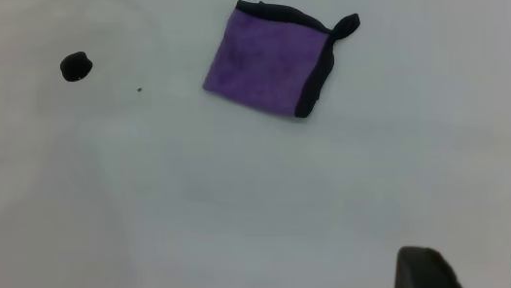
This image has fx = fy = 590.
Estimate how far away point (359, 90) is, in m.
0.574
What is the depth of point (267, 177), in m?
0.531
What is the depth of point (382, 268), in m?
0.483
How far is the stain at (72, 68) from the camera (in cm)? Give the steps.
Real size ≈ 3.2 cm
Opposite edges: (61, 74), (90, 59)
Apparent size = √((90 − 61)² + (74 − 59)²) = 33 px
Depth = focal length × real size ÷ apparent size = 590 × 3.2 ÷ 33 = 57.2 cm
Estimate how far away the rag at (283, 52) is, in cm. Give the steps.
Real size ≈ 11.9 cm
Opposite edges: (225, 30), (330, 71)
Apparent size = √((330 − 225)² + (71 − 30)²) = 113 px
Depth = focal length × real size ÷ apparent size = 590 × 11.9 ÷ 113 = 62.1 cm
